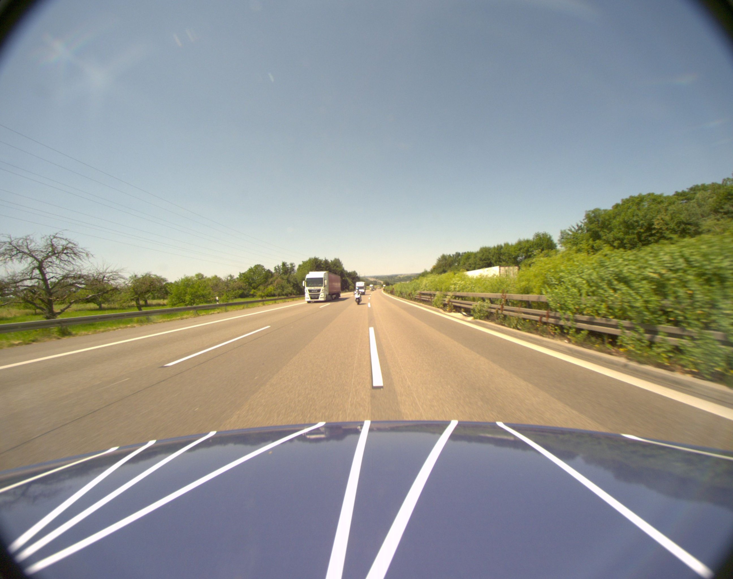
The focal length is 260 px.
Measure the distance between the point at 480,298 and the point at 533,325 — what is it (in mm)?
4031

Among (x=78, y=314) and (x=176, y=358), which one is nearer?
(x=176, y=358)

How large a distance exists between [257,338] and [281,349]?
90.4 inches

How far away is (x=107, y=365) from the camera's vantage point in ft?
20.7

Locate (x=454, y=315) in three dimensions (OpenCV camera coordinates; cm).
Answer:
(484, 130, 1446)

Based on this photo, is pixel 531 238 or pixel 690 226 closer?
pixel 690 226

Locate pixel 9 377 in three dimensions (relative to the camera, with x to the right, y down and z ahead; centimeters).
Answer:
(-792, 187, 568)

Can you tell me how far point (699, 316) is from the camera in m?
3.78

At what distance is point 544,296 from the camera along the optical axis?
7.50 metres

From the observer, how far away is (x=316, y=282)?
33803mm

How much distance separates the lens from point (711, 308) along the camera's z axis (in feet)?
11.9

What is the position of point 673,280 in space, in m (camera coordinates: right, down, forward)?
(4.94, -0.19, 4.17)

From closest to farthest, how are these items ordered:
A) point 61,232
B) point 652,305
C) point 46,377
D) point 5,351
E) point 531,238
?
point 652,305, point 46,377, point 5,351, point 61,232, point 531,238

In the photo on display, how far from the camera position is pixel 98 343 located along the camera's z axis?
958cm

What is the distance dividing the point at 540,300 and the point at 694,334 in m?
4.07

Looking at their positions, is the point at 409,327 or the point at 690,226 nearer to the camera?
the point at 409,327

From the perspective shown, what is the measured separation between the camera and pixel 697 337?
3.93m

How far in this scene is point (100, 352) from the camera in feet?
26.2

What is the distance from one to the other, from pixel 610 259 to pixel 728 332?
328cm

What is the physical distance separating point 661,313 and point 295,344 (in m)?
8.16

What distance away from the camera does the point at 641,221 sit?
3001 cm

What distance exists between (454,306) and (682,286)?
10504 millimetres

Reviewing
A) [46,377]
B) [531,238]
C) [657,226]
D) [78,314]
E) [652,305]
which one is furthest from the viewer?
[531,238]
